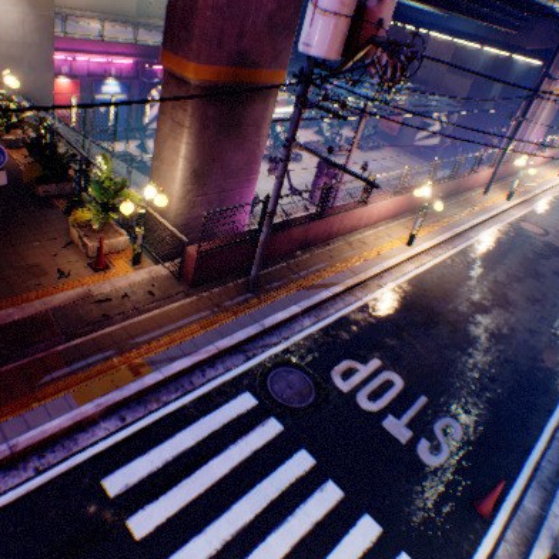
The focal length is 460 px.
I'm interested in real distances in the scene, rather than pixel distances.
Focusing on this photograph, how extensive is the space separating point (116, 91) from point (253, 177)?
23.0 meters

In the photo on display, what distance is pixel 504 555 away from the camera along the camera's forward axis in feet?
27.3

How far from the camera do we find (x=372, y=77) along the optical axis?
25.0ft

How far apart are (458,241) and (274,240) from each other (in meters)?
9.20

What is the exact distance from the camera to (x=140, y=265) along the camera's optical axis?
11.5 m

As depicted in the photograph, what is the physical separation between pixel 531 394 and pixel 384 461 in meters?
5.06

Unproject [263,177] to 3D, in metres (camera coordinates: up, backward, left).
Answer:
(7.98, -34.33, 1.30)

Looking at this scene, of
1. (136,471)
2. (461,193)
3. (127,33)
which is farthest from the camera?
(127,33)

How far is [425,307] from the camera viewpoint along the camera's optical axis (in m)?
13.9

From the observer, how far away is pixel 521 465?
32.8 ft

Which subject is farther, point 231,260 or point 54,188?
point 54,188

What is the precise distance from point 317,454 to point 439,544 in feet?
7.69

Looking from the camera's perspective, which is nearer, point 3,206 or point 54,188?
point 3,206

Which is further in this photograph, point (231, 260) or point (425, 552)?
point (231, 260)

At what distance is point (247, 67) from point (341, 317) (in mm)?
6899

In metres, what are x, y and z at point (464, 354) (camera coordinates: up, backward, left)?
(-1.88, -12.54, -4.84)

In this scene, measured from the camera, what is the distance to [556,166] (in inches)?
1340

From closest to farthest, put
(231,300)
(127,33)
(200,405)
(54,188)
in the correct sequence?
1. (200,405)
2. (231,300)
3. (54,188)
4. (127,33)

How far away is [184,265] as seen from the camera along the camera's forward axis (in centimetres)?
1133

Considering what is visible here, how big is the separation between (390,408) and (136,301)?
607 centimetres

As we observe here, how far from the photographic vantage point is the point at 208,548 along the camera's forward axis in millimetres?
7186

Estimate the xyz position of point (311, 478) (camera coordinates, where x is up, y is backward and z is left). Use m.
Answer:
(-3.40, -8.51, -0.54)

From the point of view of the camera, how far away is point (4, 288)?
9.66 metres
